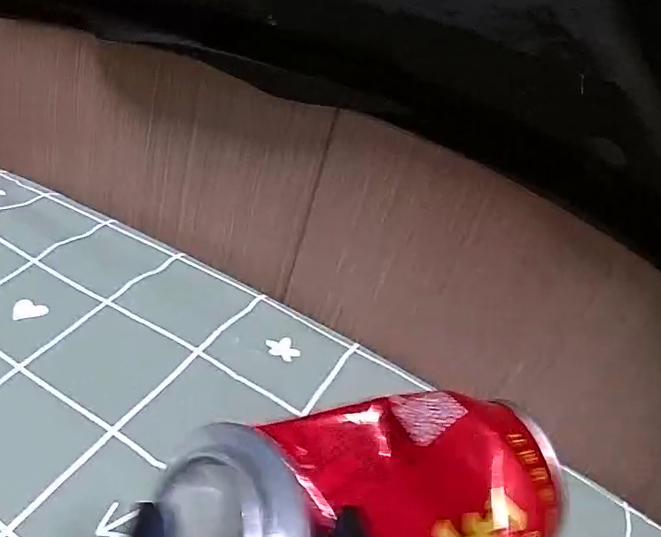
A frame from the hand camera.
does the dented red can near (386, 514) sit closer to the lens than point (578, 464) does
Yes
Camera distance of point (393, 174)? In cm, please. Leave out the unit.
20.7
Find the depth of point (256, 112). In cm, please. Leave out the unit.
22.1
